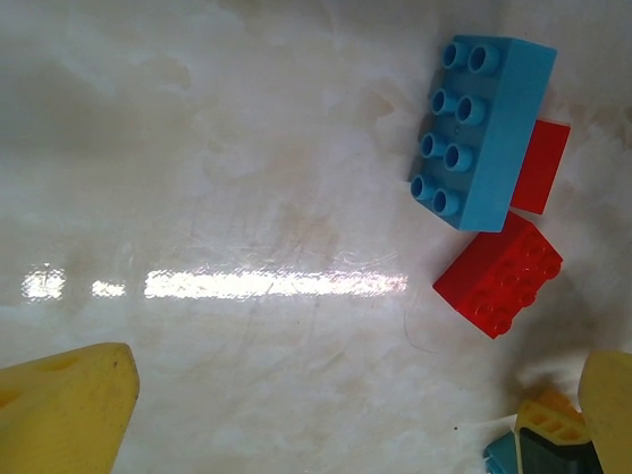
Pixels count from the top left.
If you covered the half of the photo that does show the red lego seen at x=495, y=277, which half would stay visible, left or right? left
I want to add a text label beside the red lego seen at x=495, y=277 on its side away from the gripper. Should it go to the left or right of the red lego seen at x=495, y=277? right
